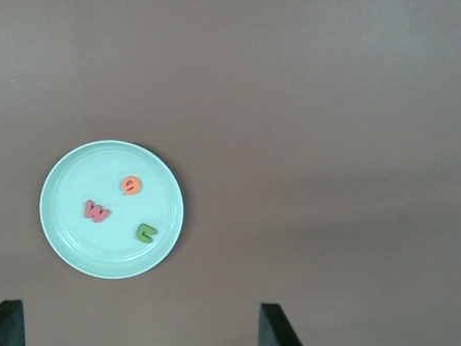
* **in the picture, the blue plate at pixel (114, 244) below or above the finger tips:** above
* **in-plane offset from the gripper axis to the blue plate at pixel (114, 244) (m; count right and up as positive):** (-0.068, -0.103)
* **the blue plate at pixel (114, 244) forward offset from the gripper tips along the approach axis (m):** 0.412
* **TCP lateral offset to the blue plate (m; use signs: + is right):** -0.068
